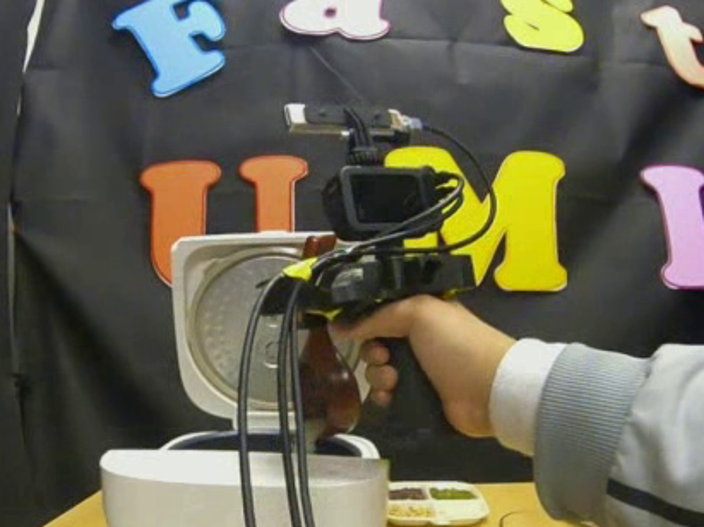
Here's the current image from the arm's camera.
**Find the depth of point (453, 274).**
about 15.4 in

**Where along the depth axis is point (84, 406), counting from the camera?**
about 35.5 in

**What distance separates point (449, 524) from the camera?**
about 24.7 in

**nearer the camera? point (300, 207) or point (220, 264)**
point (220, 264)

**i need the depth for point (19, 378)**
about 35.4 in

**Depth reading at point (547, 308)?**
about 38.2 in

